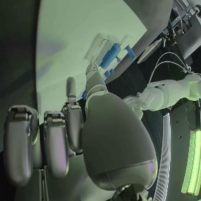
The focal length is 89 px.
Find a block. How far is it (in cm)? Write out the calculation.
Pixel: (108, 54)
Endpoints: (100, 67), (120, 44)
Size in pixels = √((120 - 100)² + (67 - 44)²) = 30 px
True size ≈ 6.6 cm
Distance from the camera = focal length · true size / size in pixels = 89 · 6.6 / 30 = 19.6 cm
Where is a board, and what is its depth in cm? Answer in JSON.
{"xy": [79, 2], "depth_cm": 7.9}
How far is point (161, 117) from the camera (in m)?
2.233
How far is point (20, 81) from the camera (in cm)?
11.4
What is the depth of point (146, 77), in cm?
225.0
